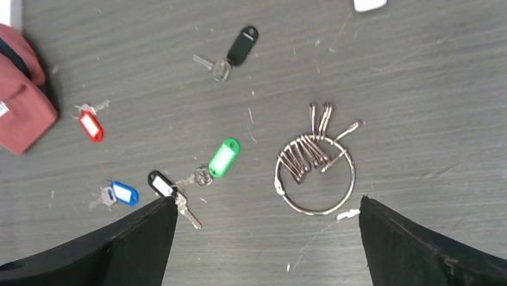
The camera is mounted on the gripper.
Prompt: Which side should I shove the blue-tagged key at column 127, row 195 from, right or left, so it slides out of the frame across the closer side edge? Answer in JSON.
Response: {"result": "right"}

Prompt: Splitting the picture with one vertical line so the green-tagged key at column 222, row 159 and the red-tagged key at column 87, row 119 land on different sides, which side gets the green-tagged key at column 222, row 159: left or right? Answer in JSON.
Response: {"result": "right"}

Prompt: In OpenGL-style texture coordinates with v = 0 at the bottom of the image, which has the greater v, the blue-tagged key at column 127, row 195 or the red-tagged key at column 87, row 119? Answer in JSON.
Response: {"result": "the red-tagged key"}

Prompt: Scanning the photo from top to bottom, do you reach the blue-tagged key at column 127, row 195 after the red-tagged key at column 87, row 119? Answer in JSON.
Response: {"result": "yes"}

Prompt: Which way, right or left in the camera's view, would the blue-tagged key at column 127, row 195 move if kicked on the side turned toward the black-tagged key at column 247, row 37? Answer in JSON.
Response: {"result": "left"}

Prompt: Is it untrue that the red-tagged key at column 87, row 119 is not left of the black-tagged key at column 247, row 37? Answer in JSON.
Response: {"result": "yes"}

